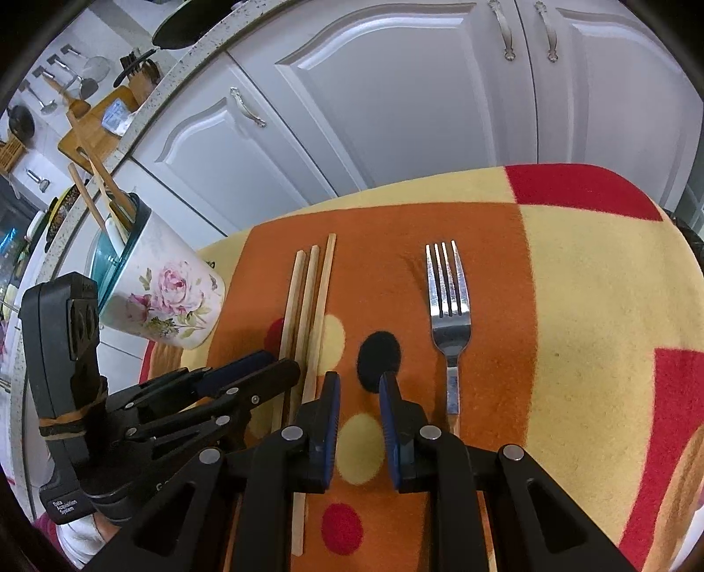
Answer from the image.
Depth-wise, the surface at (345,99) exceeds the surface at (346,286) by 16.5 cm.
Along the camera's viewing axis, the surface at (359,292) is 18.2 cm out.
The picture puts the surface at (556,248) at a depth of 13.0 cm.
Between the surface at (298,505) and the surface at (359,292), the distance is 14.7 cm.
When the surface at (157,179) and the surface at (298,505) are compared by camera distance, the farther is the surface at (157,179).
